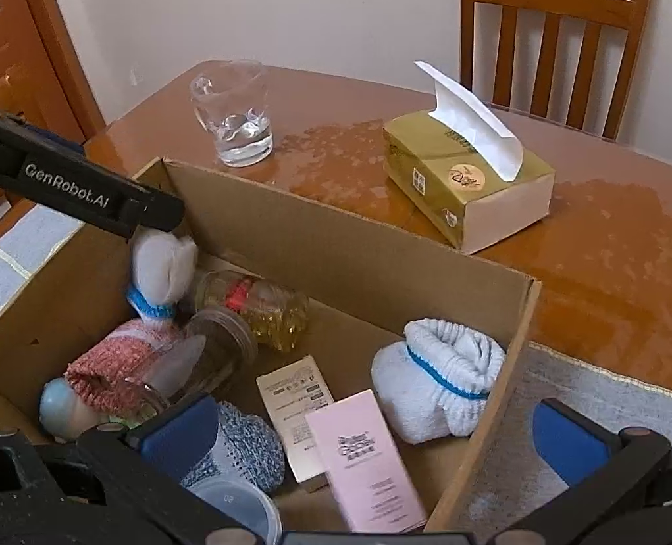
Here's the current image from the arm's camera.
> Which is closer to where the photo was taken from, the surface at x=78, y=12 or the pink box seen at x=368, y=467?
pink box seen at x=368, y=467
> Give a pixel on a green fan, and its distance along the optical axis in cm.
No green fan visible
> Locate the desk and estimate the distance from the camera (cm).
x=623, y=257, 36.8 centimeters
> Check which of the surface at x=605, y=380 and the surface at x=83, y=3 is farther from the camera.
surface at x=83, y=3
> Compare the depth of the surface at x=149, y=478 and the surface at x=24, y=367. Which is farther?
surface at x=24, y=367
